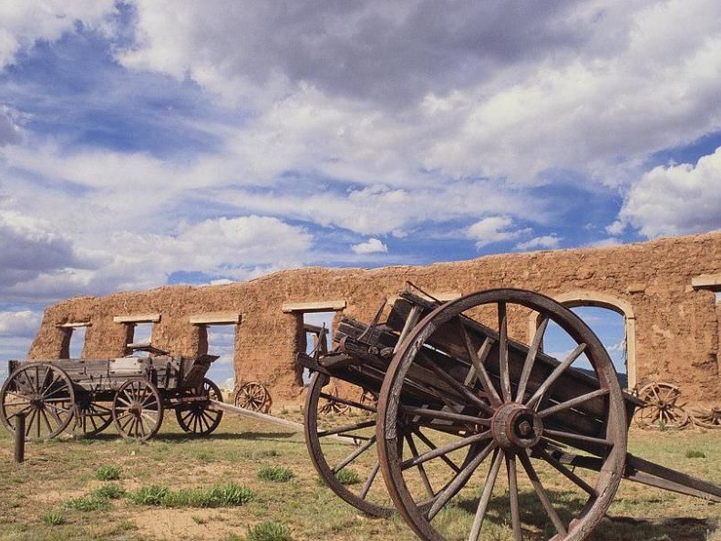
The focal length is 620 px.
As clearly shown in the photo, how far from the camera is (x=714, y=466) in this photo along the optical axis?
7294 millimetres

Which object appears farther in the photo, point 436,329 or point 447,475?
point 447,475

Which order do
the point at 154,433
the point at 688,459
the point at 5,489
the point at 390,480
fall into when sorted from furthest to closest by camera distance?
the point at 154,433
the point at 688,459
the point at 5,489
the point at 390,480

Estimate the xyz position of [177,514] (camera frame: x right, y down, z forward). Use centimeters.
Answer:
(-151, 202, 520)

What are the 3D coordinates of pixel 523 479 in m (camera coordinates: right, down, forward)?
(1.89, 2.42, 7.11)

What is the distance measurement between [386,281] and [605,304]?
5322 millimetres

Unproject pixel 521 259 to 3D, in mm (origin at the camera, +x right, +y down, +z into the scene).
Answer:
(3774, -252, 14326)

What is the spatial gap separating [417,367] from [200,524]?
2.38m

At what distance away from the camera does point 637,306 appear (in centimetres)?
1297

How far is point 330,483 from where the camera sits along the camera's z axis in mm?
4881

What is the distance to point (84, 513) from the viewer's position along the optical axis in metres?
5.28

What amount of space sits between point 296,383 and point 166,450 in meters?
7.50

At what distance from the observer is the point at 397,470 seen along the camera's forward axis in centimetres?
332

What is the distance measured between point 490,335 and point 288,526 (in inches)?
85.9

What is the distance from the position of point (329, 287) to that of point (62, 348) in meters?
11.4

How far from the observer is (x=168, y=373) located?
1108 cm

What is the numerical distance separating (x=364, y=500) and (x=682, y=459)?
539 centimetres

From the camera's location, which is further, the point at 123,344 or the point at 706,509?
the point at 123,344

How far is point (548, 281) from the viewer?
1388cm

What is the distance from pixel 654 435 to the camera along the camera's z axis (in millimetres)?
11289

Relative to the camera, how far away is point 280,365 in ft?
55.4

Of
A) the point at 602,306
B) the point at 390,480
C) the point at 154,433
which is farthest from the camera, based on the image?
the point at 602,306
